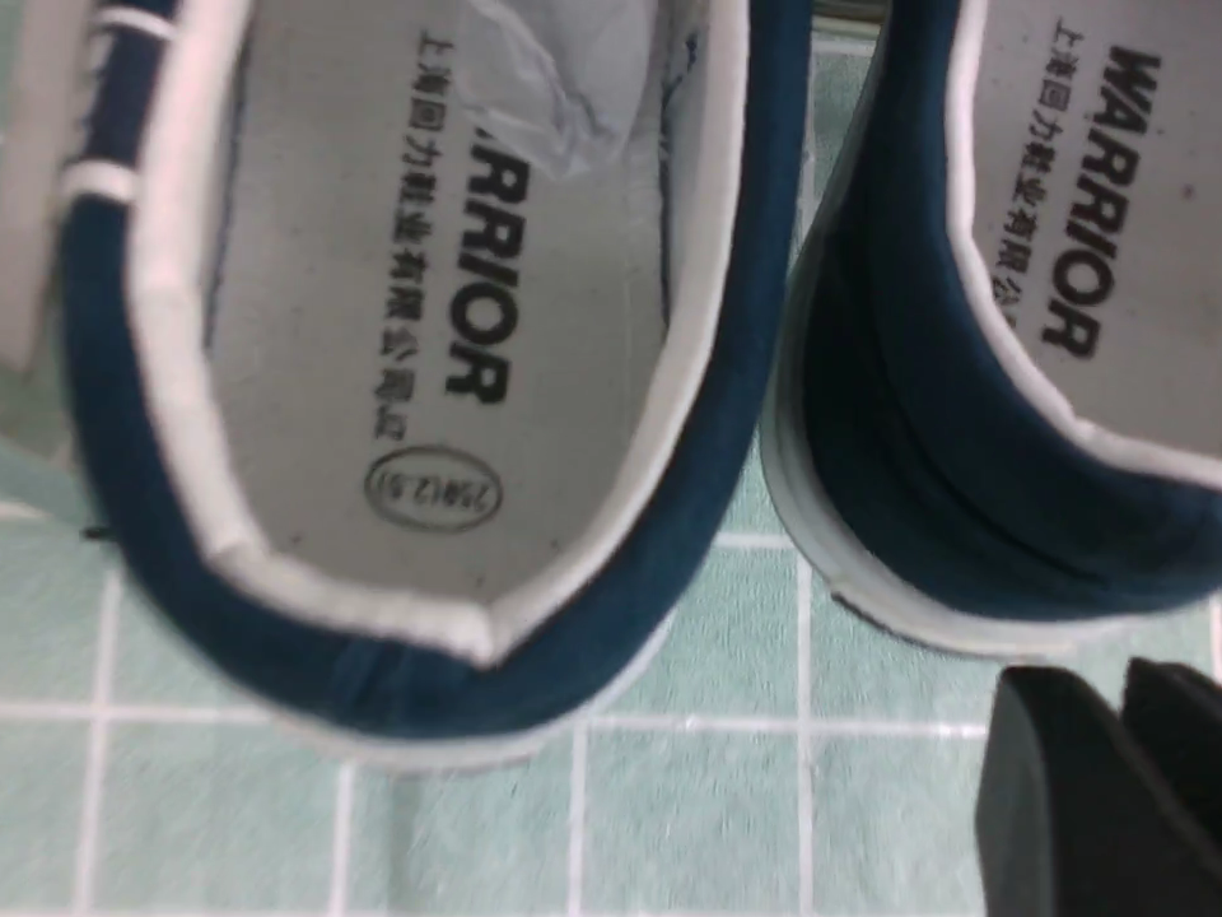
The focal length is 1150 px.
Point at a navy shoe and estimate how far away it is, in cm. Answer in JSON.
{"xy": [420, 352], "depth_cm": 15.6}
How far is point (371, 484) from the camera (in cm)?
15.0
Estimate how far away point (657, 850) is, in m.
0.241
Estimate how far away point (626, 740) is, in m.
0.244
